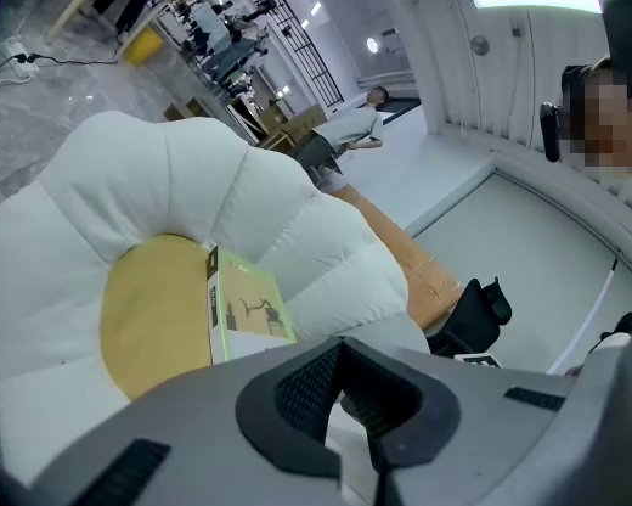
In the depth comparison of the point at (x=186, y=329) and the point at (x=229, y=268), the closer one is the point at (x=186, y=329).
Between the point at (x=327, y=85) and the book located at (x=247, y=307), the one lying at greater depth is the point at (x=327, y=85).
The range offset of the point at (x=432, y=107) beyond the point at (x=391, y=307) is 140.6cm.
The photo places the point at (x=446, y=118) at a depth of 190.2cm.
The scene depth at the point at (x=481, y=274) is 113.7cm.
